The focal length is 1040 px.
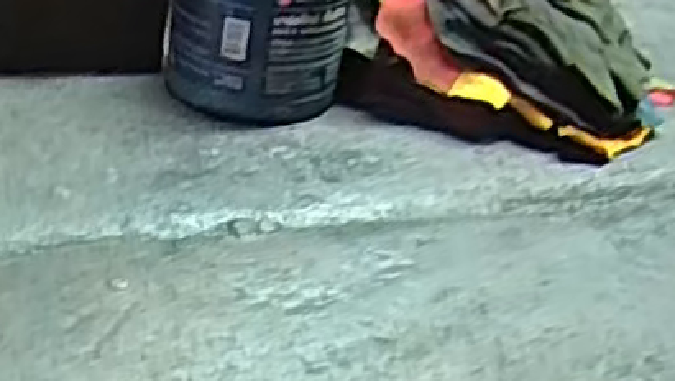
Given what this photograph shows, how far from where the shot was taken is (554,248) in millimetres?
495

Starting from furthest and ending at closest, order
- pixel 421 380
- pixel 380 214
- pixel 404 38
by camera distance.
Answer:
pixel 404 38
pixel 380 214
pixel 421 380

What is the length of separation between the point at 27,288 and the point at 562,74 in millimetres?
300

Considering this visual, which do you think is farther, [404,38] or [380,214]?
[404,38]

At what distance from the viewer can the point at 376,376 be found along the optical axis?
1.289ft

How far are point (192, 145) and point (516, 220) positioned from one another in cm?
16.0

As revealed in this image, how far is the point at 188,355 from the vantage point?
0.381 metres

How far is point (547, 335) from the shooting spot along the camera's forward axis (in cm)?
43.6

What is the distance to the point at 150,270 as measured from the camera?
1.372 ft

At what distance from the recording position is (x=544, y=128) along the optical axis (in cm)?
56.0

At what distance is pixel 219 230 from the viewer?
1.484 feet

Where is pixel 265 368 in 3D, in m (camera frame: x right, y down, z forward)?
(-0.027, 0.066, 0.384)

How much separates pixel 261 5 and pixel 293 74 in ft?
0.133

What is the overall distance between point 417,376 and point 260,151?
6.46 inches

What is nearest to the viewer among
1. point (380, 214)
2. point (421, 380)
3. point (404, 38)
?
point (421, 380)

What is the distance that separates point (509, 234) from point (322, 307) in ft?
0.395

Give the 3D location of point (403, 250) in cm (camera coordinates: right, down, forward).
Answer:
(2.8, 2.7, 46.6)

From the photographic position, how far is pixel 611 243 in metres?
0.509

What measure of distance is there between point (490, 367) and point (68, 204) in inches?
7.56

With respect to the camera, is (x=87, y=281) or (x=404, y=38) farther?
(x=404, y=38)

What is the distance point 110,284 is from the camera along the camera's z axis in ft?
1.332

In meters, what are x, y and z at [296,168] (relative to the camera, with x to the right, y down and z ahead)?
(-0.020, -0.011, 0.509)
